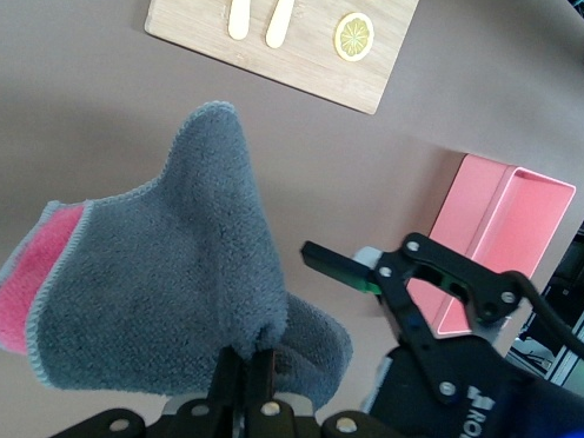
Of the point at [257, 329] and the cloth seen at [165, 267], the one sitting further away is the cloth seen at [165, 267].
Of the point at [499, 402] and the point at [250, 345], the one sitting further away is the point at [499, 402].
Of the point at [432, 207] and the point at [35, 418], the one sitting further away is the point at [432, 207].
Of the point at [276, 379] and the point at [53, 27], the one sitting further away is the point at [53, 27].
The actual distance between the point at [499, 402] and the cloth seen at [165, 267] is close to 18.8 cm.
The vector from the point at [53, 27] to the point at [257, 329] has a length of 39.1 cm.
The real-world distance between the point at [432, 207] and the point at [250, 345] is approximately 74.6 cm.
